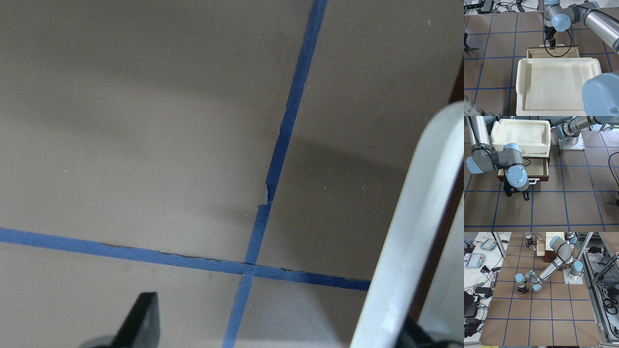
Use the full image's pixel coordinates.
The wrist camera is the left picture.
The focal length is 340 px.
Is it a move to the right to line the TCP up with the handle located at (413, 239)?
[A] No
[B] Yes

B

